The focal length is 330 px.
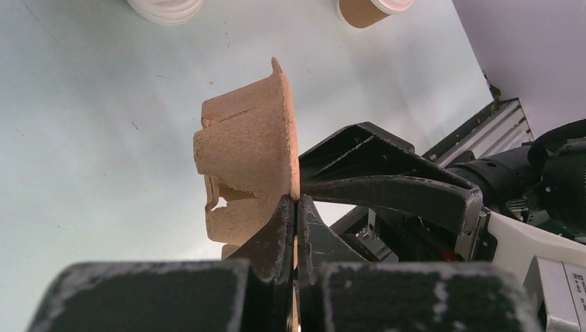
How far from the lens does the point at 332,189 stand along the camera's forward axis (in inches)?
7.11

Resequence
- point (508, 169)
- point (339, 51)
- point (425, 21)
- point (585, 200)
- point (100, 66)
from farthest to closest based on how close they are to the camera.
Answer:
point (425, 21) > point (339, 51) > point (100, 66) > point (508, 169) > point (585, 200)

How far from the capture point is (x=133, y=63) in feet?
1.25

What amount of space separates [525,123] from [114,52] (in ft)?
2.59

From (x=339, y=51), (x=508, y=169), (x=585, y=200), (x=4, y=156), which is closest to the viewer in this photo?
(x=585, y=200)

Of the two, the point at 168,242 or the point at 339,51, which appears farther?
the point at 339,51

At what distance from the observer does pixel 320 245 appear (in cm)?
8.7

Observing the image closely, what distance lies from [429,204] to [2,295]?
15.26 inches

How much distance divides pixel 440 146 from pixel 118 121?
512mm

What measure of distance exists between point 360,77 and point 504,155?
0.33 meters

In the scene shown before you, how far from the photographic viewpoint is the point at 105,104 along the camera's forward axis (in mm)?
365

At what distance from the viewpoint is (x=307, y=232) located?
9.8 centimetres

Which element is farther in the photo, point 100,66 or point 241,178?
point 100,66

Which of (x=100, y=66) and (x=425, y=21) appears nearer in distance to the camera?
(x=100, y=66)

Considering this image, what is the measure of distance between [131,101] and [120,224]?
0.449 ft

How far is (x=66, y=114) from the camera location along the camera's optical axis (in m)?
0.35

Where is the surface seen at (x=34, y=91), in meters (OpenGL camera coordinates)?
(-0.263, 0.076, -0.338)

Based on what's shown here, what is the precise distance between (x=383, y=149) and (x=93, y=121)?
1.046 ft

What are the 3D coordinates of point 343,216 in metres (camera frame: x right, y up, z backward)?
(0.075, -0.074, -0.489)

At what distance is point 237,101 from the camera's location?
173 millimetres

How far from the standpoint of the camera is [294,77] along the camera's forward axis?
18.48 inches

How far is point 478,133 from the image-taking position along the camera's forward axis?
2.077 feet

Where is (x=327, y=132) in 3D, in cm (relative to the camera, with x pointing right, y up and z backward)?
(5.2, 4.9, -48.7)
